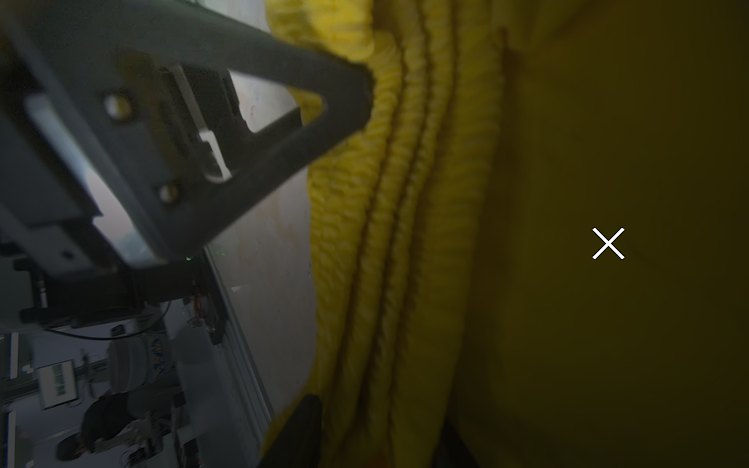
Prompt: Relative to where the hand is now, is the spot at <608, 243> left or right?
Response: right

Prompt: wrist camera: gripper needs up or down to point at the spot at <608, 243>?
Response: up

